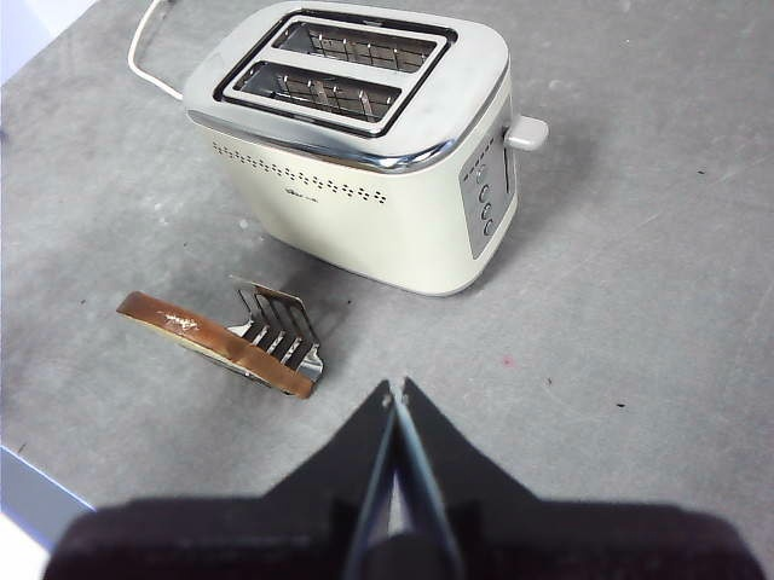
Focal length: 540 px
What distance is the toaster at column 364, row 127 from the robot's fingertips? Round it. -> Roughly 27 cm
